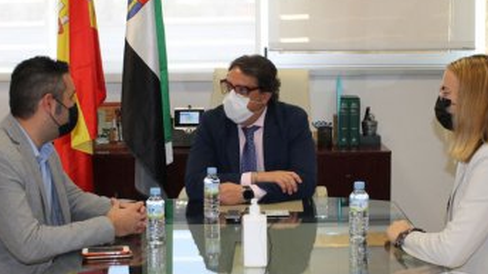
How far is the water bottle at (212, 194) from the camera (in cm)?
316.6
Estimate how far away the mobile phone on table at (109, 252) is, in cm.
263.9
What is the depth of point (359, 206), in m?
2.818
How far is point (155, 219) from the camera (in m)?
2.779
